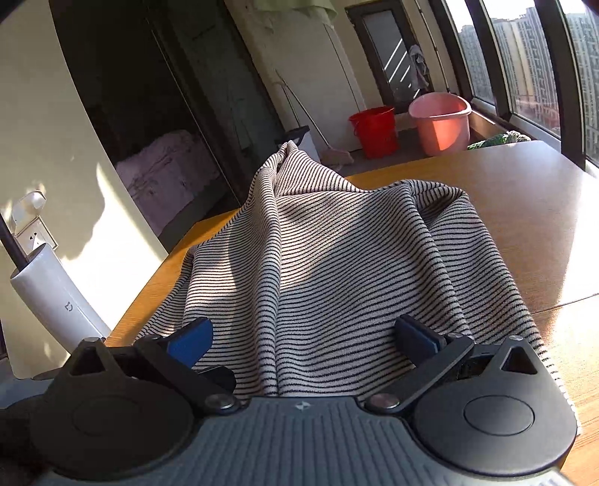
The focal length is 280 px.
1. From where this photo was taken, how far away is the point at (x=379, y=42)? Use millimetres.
1611 mm.
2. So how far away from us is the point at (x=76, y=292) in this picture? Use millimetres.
367 mm.
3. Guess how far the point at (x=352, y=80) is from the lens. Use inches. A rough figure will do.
72 in.
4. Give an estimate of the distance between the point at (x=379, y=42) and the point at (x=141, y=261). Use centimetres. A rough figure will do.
214 cm.
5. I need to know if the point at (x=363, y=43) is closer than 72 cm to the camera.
No.
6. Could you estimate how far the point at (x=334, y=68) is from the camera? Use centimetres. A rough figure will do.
178 cm.
